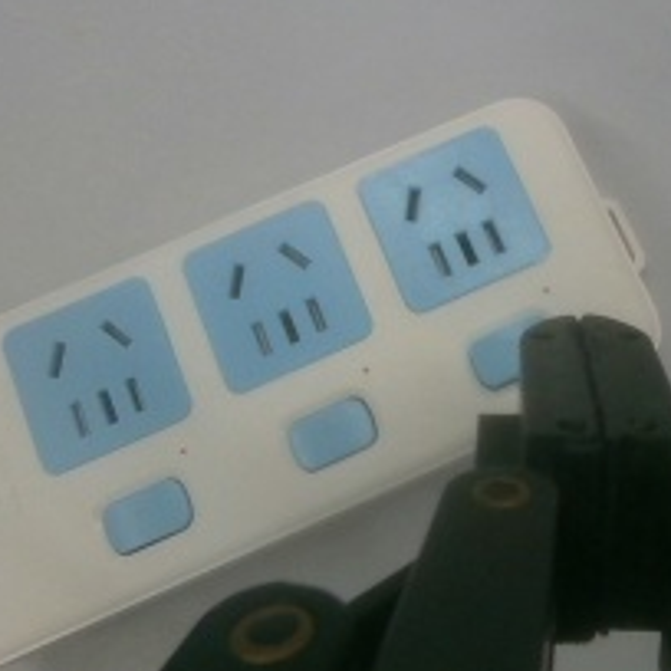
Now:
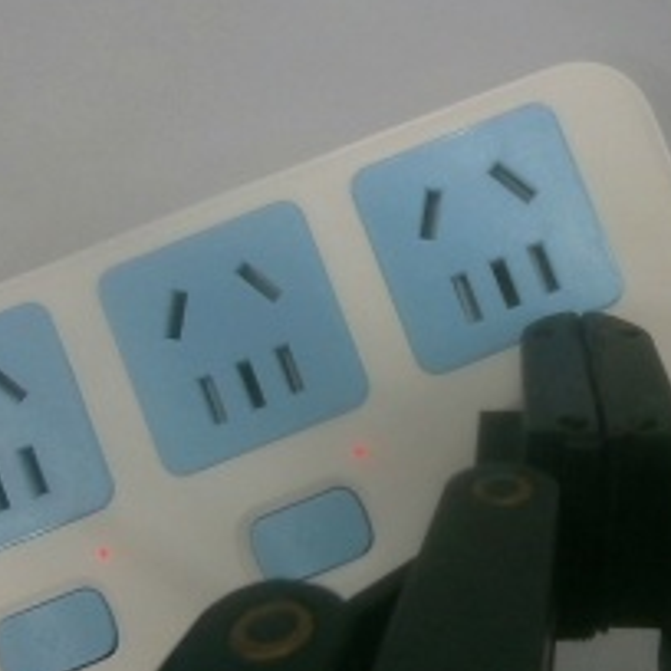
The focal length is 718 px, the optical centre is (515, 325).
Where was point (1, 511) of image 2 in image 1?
[112, 424]
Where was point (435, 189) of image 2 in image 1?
[416, 187]
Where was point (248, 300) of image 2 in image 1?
[286, 269]
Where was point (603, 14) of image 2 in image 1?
[540, 73]
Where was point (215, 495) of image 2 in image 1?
[264, 406]
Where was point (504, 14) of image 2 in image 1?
[468, 77]
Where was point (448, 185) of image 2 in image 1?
[425, 185]
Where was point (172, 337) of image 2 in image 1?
[234, 296]
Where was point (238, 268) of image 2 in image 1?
[280, 247]
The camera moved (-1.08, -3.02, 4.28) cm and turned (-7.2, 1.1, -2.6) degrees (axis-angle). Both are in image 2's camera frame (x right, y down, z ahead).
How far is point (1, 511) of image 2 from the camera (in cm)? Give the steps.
In image 1: (112, 424)
Lens distortion: small
With the camera's turn undone = (112, 424) rotated by (7.2, -1.1, 2.6) degrees = (95, 315)
Shift in y = 315 − 511 = -196 px
Pixels from centre = 315 − 325 = -10 px
Depth = (focal length × move down − pixels from centre × move ahead) ÷ shift = (718 × (-3.02) − (-10) × 4.28) ÷ (-196) = (-2168.36 − (-42.8)) ÷ (-196) = -2125.56 ÷ (-196) = 10.8 cm
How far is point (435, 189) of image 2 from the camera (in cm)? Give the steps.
In image 1: (416, 187)
Lens distortion: small
With the camera's turn undone = (416, 187) rotated by (7.2, -1.1, 2.6) degrees = (407, 85)
Shift in y = 85 − 189 = -104 px
Pixels from centre = 85 − 325 = -240 px
Depth = (focal length × move down − pixels from centre × move ahead) ÷ shift = (718 × (-3.02) − (-240) × 4.28) ÷ (-104) = (-2168.36 − (-1027.2)) ÷ (-104) = -1141.16 ÷ (-104) = 11.0 cm
